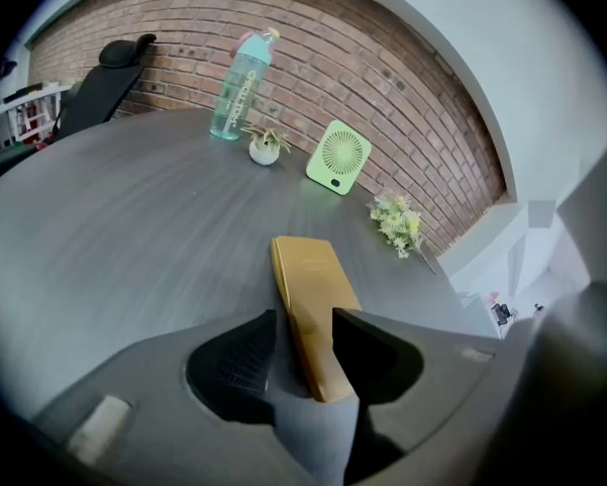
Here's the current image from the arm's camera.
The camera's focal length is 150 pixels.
What distance is the calculator seen at (310,283) from the camera at? Report lengths in millimeters.
135 mm
Which has the larger distance to the camera, the spot at pixel (424,225) or the spot at pixel (340,159)?
The spot at pixel (424,225)
Depth reading at the spot at pixel (440,225)? Report lengths in millimeters.
777 mm
depth from camera for the spot at pixel (413,177)
Report lengths in millimeters.
600 mm
Determine the distance from the spot at pixel (440,225) to the calculator seen at (310,283). Report lengths in millimeters.
1100 mm
